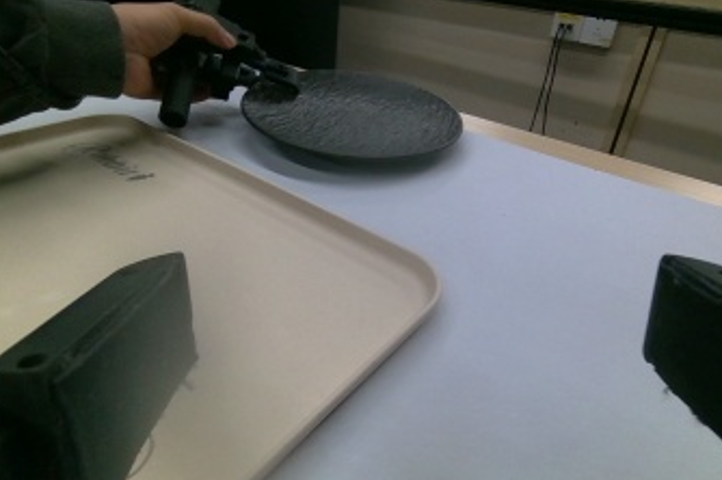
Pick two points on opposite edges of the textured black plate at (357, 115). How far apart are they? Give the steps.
Real size ≈ 21.2 cm
Edge pixels: (242, 106), (462, 123)
Size in pixels = √((462 − 242)² + (123 − 106)²) = 221 px
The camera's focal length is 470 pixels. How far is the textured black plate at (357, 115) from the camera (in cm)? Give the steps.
Depth = focal length × real size / size in pixels = 470 × 21.2 / 221 = 45.1 cm
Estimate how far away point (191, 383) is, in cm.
21.1
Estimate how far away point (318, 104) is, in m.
0.497
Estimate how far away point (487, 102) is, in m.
1.627
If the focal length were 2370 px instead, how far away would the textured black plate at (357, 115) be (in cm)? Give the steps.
Depth = focal length × real size / size in pixels = 2370 × 21.2 / 221 = 227.3 cm
